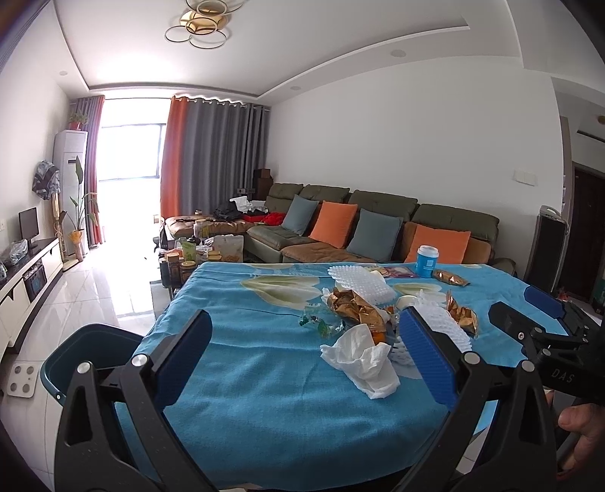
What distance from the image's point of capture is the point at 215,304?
0.35 m

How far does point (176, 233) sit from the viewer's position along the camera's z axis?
209.7cm

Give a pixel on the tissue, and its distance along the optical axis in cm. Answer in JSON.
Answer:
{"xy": [363, 359], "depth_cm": 22.6}

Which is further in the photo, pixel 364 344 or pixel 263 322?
pixel 263 322

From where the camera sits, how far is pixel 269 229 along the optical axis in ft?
8.03

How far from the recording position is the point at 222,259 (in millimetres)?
1174

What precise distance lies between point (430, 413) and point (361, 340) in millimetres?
123

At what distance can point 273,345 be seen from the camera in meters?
0.27

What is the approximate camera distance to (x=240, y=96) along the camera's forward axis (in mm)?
3268

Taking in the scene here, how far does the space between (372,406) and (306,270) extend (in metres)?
0.38

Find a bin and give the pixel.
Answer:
[95, 352]

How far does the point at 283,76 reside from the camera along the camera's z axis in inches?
104.75

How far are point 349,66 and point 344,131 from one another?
0.85 meters

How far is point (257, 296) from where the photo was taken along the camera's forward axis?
15.37 inches

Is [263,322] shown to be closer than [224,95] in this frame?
Yes

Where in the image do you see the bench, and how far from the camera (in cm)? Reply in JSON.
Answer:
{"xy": [246, 397], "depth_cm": 18.5}

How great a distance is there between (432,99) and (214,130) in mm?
3287

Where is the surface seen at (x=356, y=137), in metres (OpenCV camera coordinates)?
(0.594, -1.231, 2.435)

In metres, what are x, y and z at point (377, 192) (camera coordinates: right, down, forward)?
(0.699, -0.494, 2.111)

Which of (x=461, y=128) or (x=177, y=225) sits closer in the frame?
(x=461, y=128)
